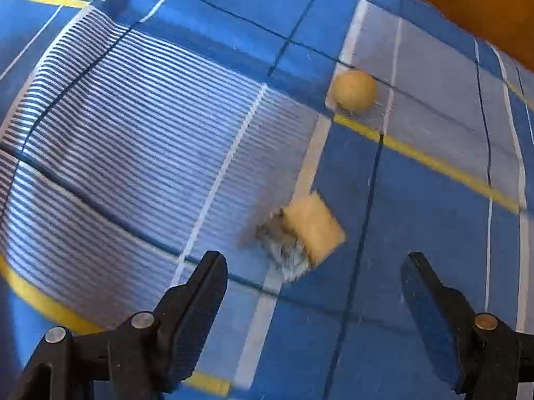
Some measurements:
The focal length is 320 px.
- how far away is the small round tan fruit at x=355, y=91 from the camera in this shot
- Estimated at 18.3 centimeters.
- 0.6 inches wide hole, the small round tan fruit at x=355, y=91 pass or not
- No
